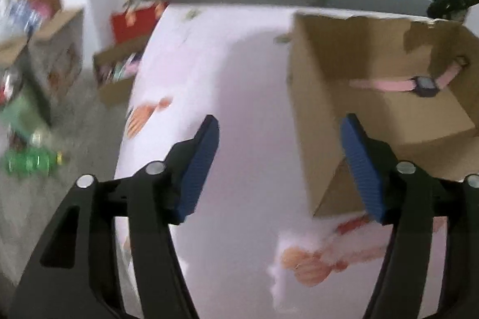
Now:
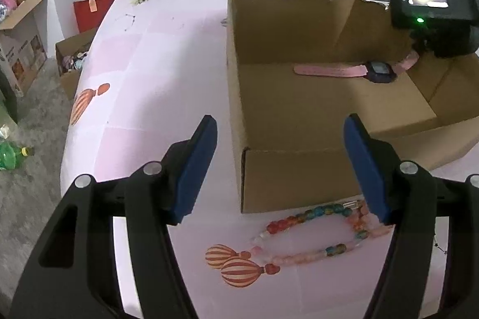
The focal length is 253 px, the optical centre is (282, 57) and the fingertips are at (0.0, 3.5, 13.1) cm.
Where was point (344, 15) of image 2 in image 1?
[395, 34]
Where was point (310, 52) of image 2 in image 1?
[365, 69]
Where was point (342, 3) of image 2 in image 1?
[392, 23]
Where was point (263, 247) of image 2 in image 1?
[333, 247]
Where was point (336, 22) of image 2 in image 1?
[388, 41]
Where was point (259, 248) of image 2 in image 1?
[329, 249]
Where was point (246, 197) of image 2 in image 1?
[323, 202]
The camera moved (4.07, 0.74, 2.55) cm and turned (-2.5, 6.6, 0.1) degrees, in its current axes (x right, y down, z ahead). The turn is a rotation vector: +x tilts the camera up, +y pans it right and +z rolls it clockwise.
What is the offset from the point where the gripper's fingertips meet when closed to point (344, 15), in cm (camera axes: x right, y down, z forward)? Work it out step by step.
Same point in image 1: (395, 34)
Lens distortion: too large to triangulate
Depth by eye ≈ 33.5 cm
Right of the camera ≈ 8.5 cm
Down from the camera ≈ -5.7 cm
Offset = (right, down, depth) − fingertips = (8.5, -5.7, 33.5) − (0.0, 3.5, 13.1) = (8.5, -9.2, 20.4) cm
Would the fingertips close on that exact spot? no
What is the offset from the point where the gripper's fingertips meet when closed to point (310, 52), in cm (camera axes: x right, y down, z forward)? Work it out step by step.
Same point in image 1: (365, 69)
Lens distortion: too large to triangulate
Depth by eye ≈ 35.8 cm
Right of the camera = (x − centre x) × depth ÷ focal length = (310 − 282) × 35.8 ÷ 253 = 4.0 cm
Down from the camera = (y − centre y) × depth ÷ focal length = (52 − 57) × 35.8 ÷ 253 = -0.7 cm
Offset = (right, down, depth) − fingertips = (4.0, -0.7, 35.8) − (0.0, 3.5, 13.1) = (4.0, -4.2, 22.7) cm
Would the fingertips close on that exact spot? no
